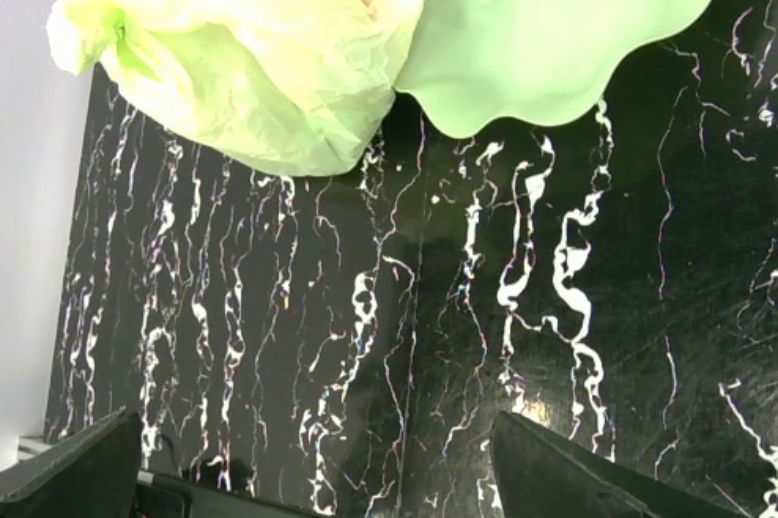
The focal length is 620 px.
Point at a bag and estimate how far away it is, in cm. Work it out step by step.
Pixel: (263, 59)
Endpoints: (60, 66), (400, 66)
Size in pixels = 400 - 60 = 340 px
Real size ~ 22.2 cm
Depth = focal length * real size / size in pixels = 620 * 22.2 / 340 = 40.5 cm
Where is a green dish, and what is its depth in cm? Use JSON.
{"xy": [523, 37], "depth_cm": 44.2}
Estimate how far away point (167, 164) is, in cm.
73.3
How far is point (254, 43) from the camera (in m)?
0.396
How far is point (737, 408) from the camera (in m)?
0.334
